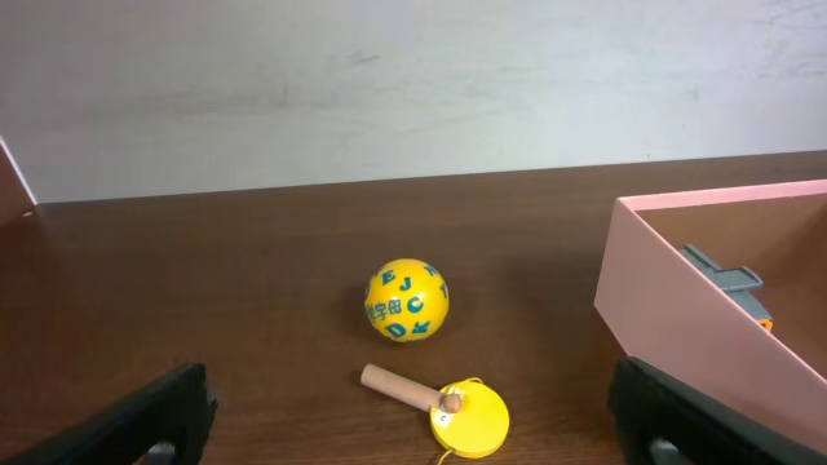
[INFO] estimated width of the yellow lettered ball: 2.5 inches
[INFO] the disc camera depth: 10.1 inches
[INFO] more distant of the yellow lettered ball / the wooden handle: The yellow lettered ball
